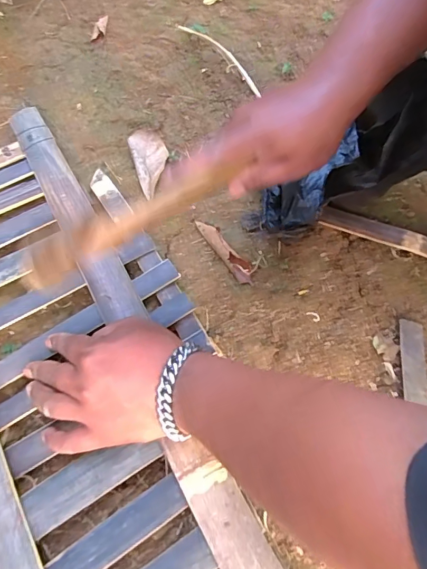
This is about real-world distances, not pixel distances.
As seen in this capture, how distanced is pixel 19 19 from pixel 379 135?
632 mm

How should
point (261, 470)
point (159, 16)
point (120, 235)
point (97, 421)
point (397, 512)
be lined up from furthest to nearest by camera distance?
point (159, 16)
point (120, 235)
point (97, 421)
point (261, 470)
point (397, 512)

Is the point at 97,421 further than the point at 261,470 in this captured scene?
Yes

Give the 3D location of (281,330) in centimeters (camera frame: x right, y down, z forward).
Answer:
(6.8, 3.8, 45.6)

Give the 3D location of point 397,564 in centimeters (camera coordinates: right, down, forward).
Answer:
(6.3, 9.2, 17.1)

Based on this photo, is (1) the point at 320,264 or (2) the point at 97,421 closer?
(2) the point at 97,421

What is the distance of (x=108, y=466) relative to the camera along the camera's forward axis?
15.08 inches

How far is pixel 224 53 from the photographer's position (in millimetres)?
600

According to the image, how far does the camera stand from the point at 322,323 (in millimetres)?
464

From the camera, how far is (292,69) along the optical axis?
636mm

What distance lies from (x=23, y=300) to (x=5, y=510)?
0.586 feet

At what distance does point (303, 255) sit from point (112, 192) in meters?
0.234

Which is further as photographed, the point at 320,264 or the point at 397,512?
the point at 320,264

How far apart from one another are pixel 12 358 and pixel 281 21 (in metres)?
0.694

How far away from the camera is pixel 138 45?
616mm

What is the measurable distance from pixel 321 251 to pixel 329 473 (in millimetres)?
327

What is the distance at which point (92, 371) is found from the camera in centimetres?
34.8

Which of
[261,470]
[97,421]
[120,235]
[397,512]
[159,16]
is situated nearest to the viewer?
[397,512]

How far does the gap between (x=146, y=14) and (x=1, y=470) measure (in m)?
0.685

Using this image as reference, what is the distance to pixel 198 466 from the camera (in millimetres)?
380

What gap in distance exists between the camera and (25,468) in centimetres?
39.0

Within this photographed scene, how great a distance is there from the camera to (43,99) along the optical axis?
0.542 m

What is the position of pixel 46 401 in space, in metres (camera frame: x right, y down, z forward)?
(-0.142, 0.090, 0.367)
